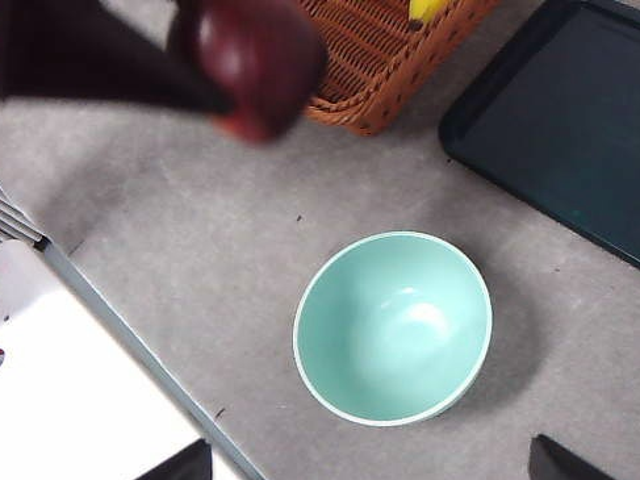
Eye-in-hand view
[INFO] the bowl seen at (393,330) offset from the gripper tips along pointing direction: 26.2 centimetres
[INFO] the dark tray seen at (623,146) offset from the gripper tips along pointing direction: 30.5 centimetres
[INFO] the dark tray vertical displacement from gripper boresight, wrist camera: 3.2 centimetres up
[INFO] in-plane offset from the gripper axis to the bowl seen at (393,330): 1.5 centimetres to the right and 8.2 centimetres down
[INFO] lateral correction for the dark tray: 16.8 centimetres to the right
